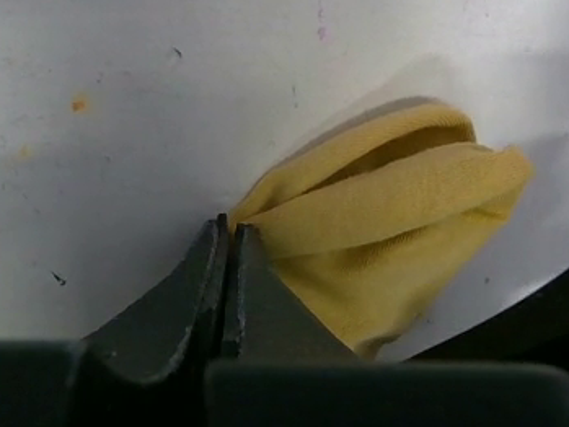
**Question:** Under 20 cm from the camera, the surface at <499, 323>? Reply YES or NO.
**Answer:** YES

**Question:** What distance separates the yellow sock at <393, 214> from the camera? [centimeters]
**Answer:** The camera is 14.9 cm from the yellow sock at <393, 214>.

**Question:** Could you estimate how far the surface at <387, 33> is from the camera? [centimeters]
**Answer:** Its depth is about 15.7 cm.

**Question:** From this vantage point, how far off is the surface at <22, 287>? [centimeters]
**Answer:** It's roughly 13.2 cm from the lens.

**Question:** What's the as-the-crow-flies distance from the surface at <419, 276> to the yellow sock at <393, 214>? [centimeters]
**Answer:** Somewhere around 2.5 cm.

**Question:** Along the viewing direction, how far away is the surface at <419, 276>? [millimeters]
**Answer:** About 166 mm from the camera.

